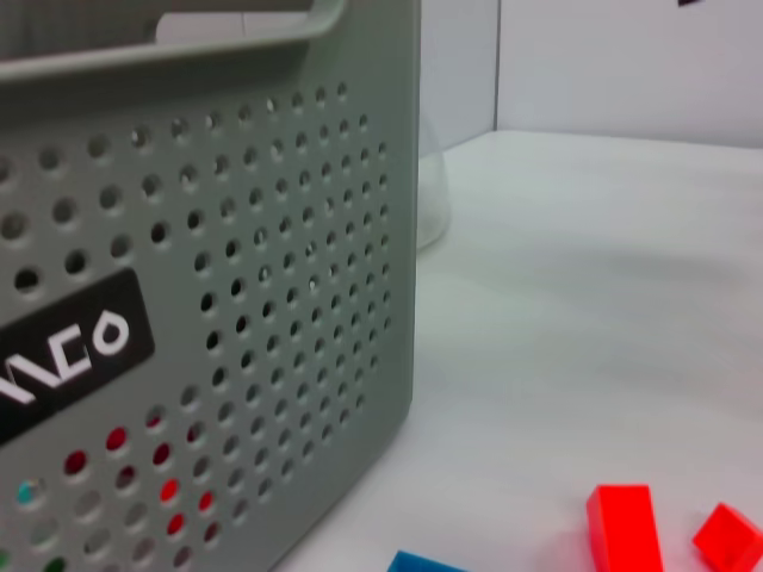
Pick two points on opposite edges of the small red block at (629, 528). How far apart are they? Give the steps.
Physical size ≈ 2.1 cm
Opposite edges: (590, 535), (655, 524)
Apparent size = √((655 - 590)² + (535 - 524)²) = 66 px
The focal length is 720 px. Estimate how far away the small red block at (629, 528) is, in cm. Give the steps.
Distance from the camera = focal length · physical size / apparent size = 720 · 2.1 / 66 = 22.9 cm
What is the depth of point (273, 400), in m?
0.204
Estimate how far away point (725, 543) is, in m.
0.224
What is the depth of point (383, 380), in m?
0.261
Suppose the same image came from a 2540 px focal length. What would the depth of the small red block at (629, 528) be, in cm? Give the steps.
Distance from the camera = focal length · physical size / apparent size = 2540 · 2.1 / 66 = 80.8 cm
